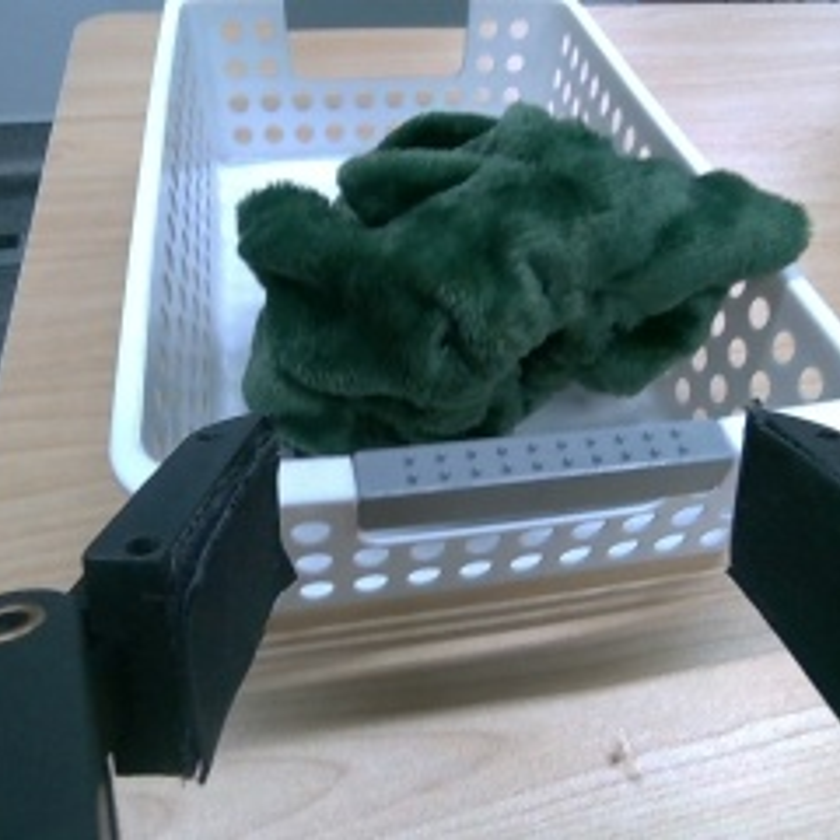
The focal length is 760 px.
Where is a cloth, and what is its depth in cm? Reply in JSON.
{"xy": [512, 264], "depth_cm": 17.5}
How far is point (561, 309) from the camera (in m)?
0.19
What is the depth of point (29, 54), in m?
1.30
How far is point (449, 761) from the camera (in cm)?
18.7
